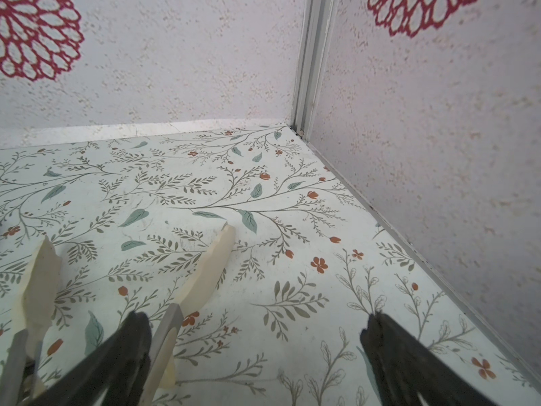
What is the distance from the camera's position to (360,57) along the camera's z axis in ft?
1.174

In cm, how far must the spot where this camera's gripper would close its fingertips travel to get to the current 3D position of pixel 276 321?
10.2

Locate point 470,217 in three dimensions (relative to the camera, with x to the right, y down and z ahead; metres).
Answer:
(0.217, 0.014, 0.254)

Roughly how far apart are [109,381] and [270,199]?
0.238 metres

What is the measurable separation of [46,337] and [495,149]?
16.29 inches

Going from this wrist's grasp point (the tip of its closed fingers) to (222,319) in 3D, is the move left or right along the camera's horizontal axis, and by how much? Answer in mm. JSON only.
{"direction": "left", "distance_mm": 35}

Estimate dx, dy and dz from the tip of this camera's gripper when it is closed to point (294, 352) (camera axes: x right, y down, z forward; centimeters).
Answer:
(2.2, 5.6, 7.8)

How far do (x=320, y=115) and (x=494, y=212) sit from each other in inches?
12.76

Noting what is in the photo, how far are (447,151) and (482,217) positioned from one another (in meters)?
0.074

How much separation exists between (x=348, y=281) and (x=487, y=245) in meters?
0.156

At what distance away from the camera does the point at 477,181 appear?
24.4 centimetres

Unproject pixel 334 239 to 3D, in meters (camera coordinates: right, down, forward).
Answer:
(0.071, 0.038, 0.257)

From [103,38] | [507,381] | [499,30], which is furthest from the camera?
[103,38]

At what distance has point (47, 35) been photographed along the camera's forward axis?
1.028 ft

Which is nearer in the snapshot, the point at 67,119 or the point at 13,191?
the point at 13,191

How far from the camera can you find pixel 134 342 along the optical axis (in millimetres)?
84

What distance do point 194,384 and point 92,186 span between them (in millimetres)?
261

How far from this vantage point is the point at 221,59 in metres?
0.411

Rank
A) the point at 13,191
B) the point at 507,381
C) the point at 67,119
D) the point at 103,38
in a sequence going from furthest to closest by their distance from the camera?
the point at 67,119 > the point at 103,38 > the point at 13,191 > the point at 507,381

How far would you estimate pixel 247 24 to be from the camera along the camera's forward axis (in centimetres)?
39.4

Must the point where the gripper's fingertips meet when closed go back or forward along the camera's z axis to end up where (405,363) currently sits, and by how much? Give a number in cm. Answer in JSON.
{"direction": "back", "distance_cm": 1.7}

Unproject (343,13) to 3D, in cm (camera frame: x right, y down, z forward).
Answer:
(12.0, -29.7, 37.5)

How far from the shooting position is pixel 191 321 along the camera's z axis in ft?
0.595

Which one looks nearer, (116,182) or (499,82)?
(499,82)

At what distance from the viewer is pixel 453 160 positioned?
26.2cm

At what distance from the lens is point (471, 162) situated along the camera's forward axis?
0.247 meters

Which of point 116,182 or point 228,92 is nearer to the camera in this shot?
point 116,182
